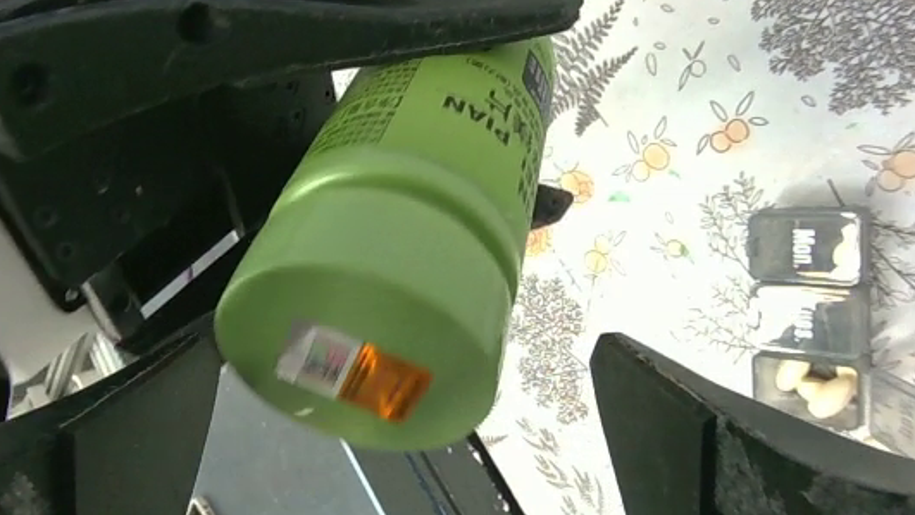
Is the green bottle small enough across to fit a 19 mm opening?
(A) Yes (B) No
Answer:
B
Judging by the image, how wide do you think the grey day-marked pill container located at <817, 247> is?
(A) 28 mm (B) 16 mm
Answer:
A
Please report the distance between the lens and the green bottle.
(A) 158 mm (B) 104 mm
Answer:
B
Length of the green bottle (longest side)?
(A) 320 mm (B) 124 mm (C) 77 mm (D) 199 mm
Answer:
C
